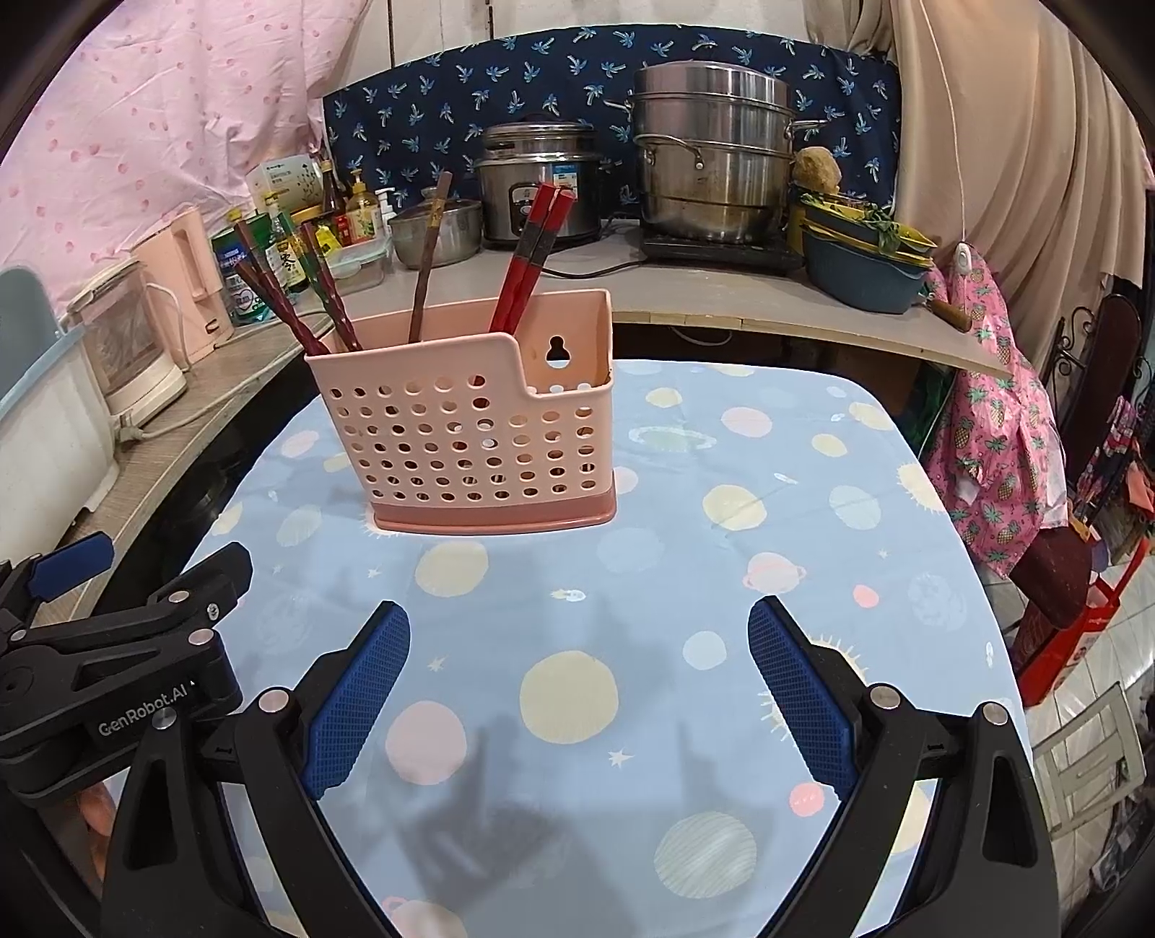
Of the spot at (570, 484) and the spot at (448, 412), the spot at (448, 412) is higher.
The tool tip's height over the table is one hundred seventeen millimetres.
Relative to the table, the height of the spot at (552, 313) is one hundred twenty-nine millimetres.
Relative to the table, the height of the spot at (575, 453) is fifty-nine millimetres.
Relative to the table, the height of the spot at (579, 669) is zero millimetres.
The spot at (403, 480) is forty-six millimetres above the table.
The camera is two hundred thirty-two millimetres above the table.
